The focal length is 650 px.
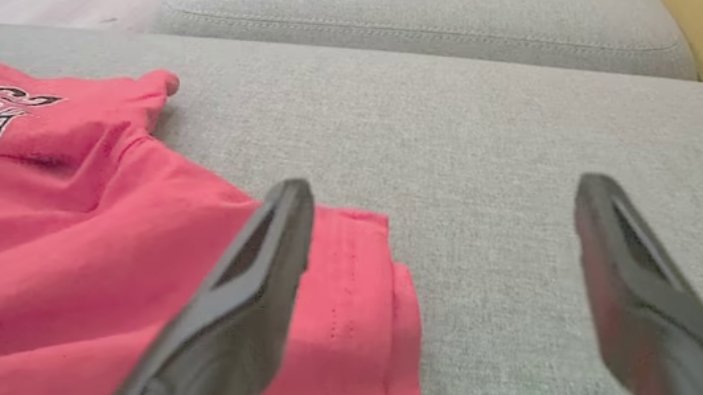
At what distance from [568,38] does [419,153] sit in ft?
1.122

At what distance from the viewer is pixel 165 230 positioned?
0.224 meters

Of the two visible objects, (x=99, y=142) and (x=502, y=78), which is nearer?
(x=99, y=142)

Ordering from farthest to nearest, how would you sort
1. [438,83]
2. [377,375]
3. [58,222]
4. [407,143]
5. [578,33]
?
[578,33], [438,83], [407,143], [58,222], [377,375]

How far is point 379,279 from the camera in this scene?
212mm

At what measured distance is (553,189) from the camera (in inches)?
11.72

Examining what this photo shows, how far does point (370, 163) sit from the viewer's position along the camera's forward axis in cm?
30.9

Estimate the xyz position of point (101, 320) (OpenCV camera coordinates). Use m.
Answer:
(-0.075, 0.037, 0.213)

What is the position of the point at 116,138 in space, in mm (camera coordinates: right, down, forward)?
(-89, -23, 263)

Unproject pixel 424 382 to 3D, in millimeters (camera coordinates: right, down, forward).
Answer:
(24, 59, 213)

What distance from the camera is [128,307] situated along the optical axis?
0.710 ft

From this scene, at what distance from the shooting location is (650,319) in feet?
0.255

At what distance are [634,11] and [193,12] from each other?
440mm

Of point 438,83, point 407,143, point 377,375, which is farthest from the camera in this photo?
point 438,83

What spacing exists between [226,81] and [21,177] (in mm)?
140

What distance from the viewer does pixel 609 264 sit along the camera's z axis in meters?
0.086

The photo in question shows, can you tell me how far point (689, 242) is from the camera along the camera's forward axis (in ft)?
0.879

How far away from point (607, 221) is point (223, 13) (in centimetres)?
57.9

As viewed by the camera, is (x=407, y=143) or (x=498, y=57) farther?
(x=498, y=57)

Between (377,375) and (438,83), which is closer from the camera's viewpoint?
(377,375)

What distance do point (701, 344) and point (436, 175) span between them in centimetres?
23.3

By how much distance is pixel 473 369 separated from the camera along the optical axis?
217mm

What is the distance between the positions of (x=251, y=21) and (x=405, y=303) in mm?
464
